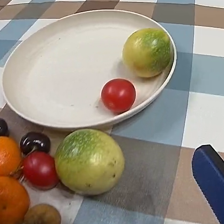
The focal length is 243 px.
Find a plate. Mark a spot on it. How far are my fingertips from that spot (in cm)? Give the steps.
Where the fingertips would meet: pixel (94, 146), depth ≈ 12.9 cm
Plate: pixel (57, 68), depth ≈ 35.2 cm
Ahead = object depth - fingertip depth = 35.2 - 12.9 = 22.3 cm
Right of the fingertips ≈ -5.1 cm
Down from the fingertips ≈ -5.4 cm
Straight-line distance = sqrt(ahead^2 + right^2 + down^2) = sqrt(22.3^2 + (-5.1)^2 + (-5.4)^2) = 23.5 cm
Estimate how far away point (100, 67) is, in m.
0.34
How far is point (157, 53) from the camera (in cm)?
27.7
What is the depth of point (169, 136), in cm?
24.2
